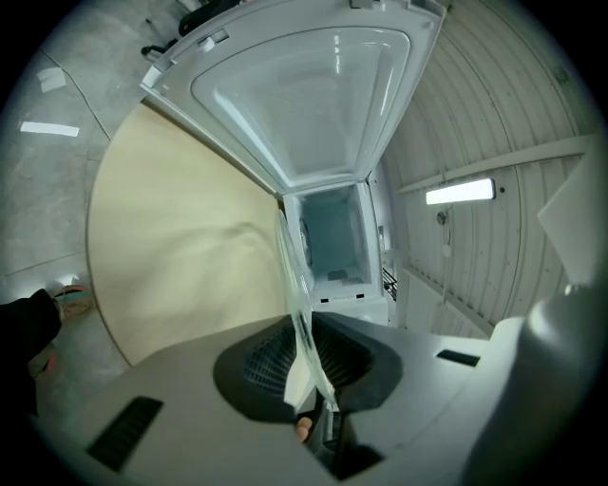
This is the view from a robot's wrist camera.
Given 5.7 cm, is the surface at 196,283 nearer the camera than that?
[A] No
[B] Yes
[A] No
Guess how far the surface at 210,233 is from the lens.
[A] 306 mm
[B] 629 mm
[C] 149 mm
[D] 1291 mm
[C] 149 mm
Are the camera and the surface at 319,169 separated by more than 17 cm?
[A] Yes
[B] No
[A] Yes
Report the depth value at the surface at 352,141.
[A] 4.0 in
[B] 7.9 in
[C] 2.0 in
[B] 7.9 in
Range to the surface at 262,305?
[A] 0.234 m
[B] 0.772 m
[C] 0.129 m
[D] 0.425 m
[A] 0.234 m
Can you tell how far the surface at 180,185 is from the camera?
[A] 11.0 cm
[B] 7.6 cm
[A] 11.0 cm
